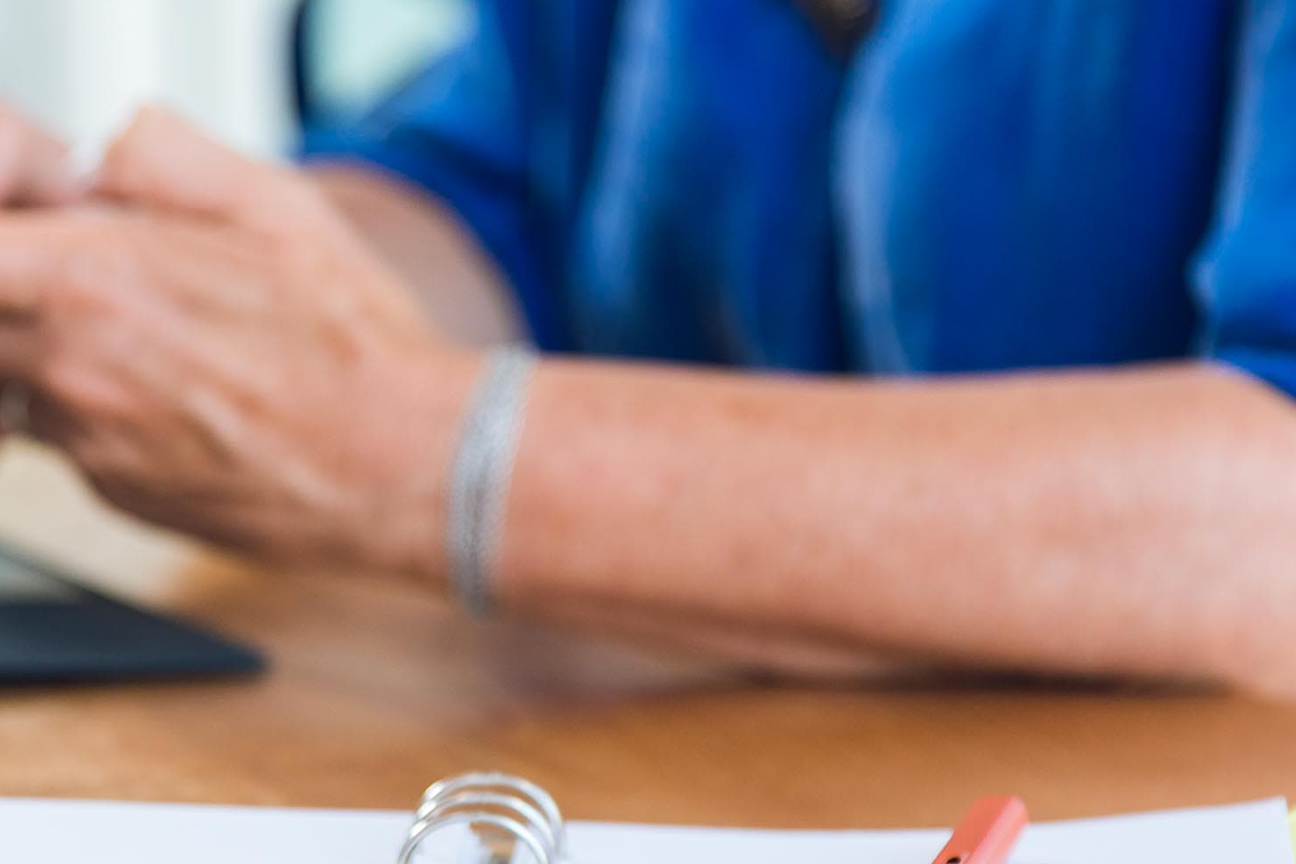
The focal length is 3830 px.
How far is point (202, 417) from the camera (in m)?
0.922
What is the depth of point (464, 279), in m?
1.229
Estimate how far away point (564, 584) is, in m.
0.893
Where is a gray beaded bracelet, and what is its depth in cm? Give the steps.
Pixel: (485, 473)
Edge pixels: (467, 612), (507, 346)
Span in the image = sqrt((507 - 467)**2 + (612 - 346)**2) = 269 px
Real span ~ 6.3 cm
Distance from the camera = focal length * real span / span in the image = 3830 * 6.3 / 269 = 89.7 cm
